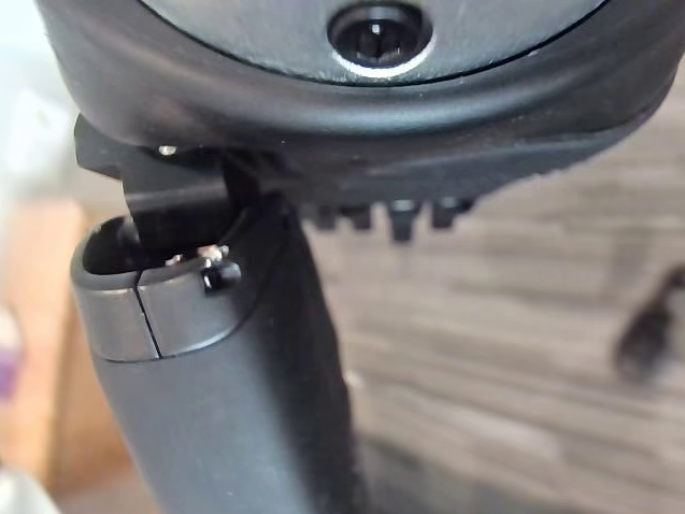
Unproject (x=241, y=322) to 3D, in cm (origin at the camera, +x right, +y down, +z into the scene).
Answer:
(-1.9, 1.2, 6.2)

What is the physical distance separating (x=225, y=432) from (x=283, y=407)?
0.012m

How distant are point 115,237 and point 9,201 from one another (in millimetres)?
1154

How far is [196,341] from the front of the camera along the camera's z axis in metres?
0.061

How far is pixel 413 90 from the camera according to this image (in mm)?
49

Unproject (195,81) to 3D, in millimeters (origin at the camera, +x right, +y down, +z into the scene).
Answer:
(-22, -26, 48)

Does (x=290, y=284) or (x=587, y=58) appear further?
(x=290, y=284)

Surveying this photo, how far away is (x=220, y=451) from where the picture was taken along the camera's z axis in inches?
2.64

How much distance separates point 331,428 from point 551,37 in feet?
0.284

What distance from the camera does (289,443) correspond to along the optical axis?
0.070 m

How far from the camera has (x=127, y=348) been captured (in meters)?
0.061

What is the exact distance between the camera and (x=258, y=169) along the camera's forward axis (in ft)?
0.207

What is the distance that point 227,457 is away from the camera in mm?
67

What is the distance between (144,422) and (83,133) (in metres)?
0.058

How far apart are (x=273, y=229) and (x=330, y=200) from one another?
18mm

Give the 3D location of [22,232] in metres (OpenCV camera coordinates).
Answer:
(-0.743, -0.056, 0.758)

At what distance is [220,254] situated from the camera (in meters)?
0.058

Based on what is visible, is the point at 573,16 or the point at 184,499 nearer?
the point at 573,16

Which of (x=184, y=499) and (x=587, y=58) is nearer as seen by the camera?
(x=587, y=58)

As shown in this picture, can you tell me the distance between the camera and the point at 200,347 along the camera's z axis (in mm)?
62
